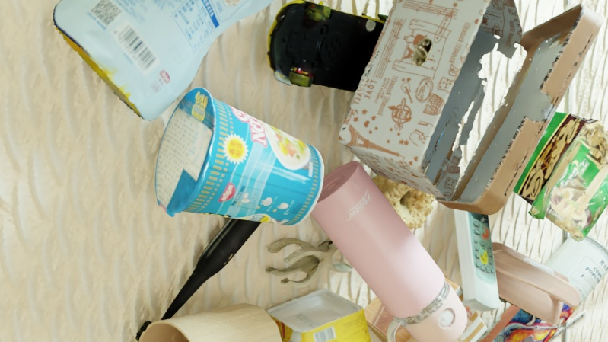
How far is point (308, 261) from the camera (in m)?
0.674
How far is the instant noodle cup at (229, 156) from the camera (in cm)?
55.3
